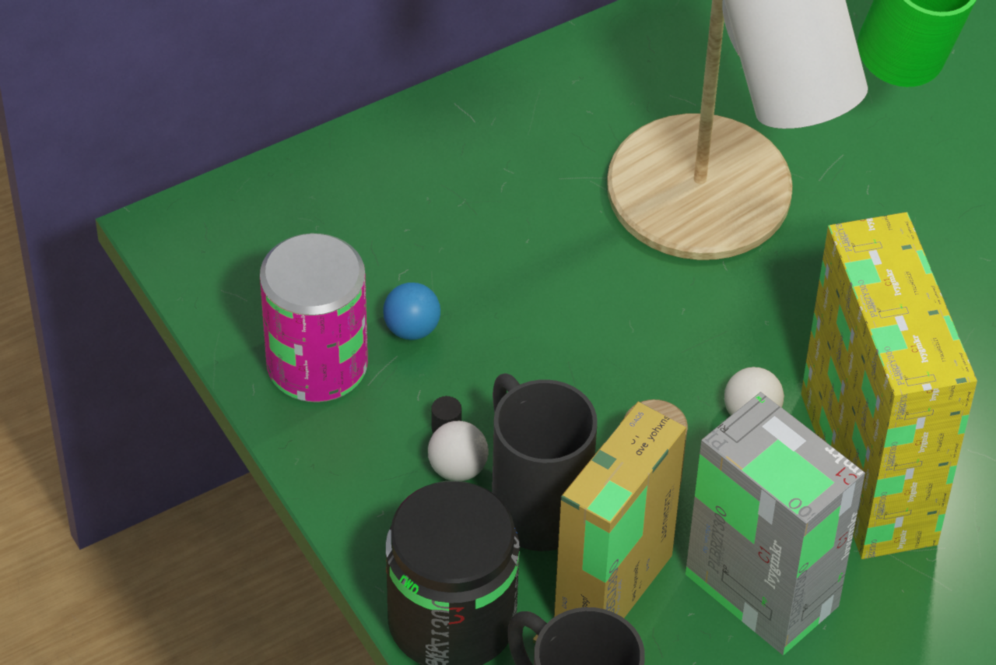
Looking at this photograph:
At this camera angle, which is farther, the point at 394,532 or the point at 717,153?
the point at 717,153

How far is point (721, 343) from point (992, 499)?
23.2cm

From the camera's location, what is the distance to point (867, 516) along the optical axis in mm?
2022

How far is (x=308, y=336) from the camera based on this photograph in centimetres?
206.8

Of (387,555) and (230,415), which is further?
(230,415)

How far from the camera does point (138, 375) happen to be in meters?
2.665

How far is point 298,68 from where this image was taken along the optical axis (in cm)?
247.8

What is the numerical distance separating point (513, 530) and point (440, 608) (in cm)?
7.0

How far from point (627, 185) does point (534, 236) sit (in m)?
0.082

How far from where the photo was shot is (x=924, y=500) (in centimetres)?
201.4

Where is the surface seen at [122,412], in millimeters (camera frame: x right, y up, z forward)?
(-344, -73, 2692)

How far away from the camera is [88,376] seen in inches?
103.41

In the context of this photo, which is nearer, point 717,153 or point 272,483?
point 272,483

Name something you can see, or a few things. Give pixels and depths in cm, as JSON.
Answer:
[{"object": "cap", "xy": [445, 411], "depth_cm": 210.0}, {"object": "ball", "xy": [412, 311], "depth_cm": 213.9}]

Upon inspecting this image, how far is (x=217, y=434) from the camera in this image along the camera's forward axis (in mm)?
2797

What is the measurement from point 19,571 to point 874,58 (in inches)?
42.90

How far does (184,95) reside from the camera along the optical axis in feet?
7.956

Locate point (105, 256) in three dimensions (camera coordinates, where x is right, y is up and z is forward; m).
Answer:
(-0.337, 0.065, 2.520)
